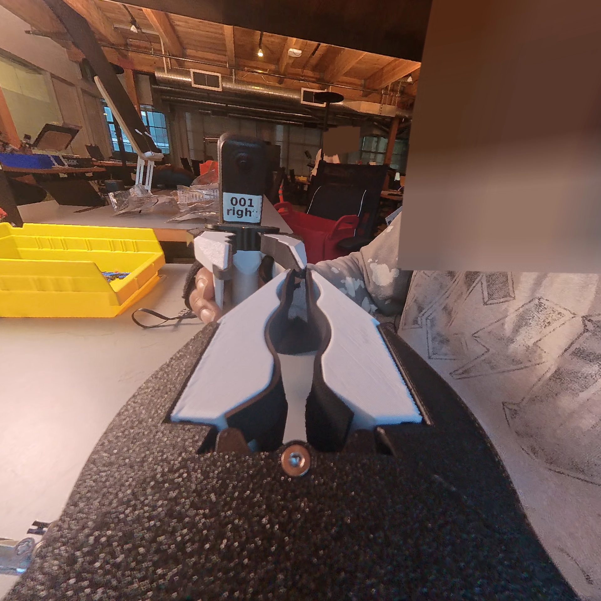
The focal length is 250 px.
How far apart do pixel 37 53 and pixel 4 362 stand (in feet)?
22.532

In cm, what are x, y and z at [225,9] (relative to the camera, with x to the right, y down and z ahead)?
(-86.4, -333.9, 289.4)

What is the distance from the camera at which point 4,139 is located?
282.4cm

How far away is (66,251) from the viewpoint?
0.533m

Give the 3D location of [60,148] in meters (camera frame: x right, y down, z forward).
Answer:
(-2.520, -1.601, 2.651)

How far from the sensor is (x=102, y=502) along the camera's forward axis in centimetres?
4.9

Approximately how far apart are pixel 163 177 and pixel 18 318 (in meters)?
1.303

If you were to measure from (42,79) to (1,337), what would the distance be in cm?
671.2

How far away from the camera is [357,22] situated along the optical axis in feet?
10.255

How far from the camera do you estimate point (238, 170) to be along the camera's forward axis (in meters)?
0.242

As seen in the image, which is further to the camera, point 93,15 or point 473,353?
point 93,15

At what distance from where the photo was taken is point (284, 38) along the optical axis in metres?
4.891

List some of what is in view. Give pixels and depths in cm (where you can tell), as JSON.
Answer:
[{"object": "grey table", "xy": [81, 374], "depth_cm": 31.0}, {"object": "black strap", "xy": [156, 317]}]

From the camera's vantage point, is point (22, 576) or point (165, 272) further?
point (165, 272)

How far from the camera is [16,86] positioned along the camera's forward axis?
151.79 inches

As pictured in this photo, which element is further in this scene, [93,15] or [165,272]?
[93,15]

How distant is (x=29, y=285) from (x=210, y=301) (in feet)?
1.158

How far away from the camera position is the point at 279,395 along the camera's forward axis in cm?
7.8
